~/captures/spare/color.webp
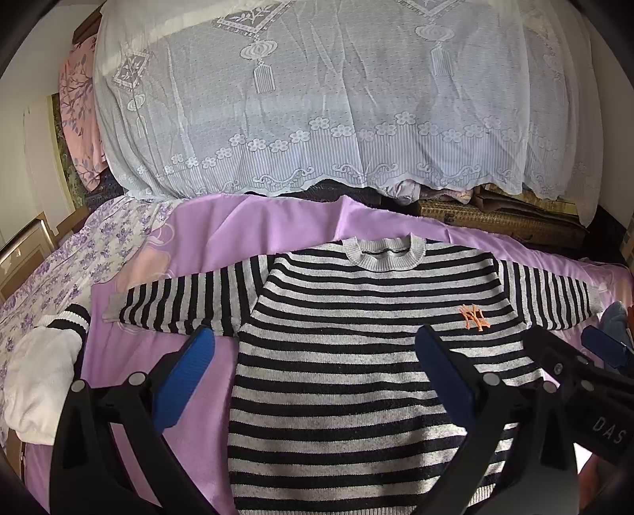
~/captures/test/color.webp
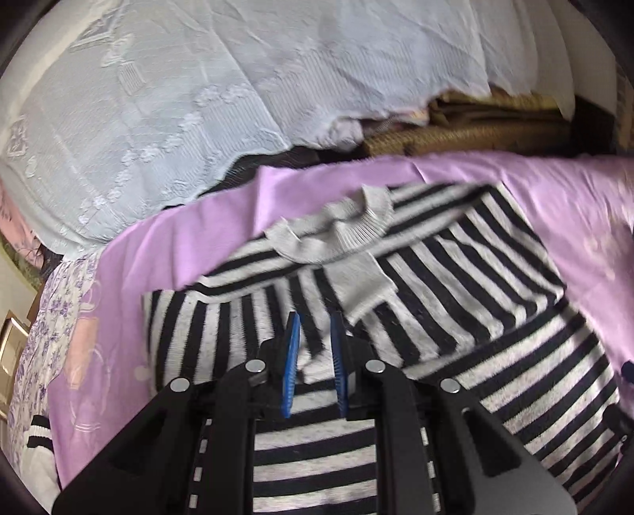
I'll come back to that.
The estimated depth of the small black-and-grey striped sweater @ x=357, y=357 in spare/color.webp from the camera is 276 millimeters.
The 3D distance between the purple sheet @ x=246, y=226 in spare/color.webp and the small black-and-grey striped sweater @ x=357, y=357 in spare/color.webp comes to 356 millimeters.
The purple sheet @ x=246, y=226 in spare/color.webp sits 503 millimeters from the camera.
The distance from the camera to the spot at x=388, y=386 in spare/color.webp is 235 millimeters.
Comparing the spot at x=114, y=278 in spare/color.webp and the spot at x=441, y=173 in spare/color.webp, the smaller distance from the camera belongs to the spot at x=114, y=278 in spare/color.webp.
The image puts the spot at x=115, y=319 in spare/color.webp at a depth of 303 millimeters.
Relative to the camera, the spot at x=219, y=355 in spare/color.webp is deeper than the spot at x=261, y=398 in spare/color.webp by 44 millimeters.
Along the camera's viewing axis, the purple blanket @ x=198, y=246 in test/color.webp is 330 millimeters out.
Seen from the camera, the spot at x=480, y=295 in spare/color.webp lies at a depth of 338 millimeters.
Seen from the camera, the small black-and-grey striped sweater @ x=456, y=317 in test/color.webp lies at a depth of 179 millimeters.
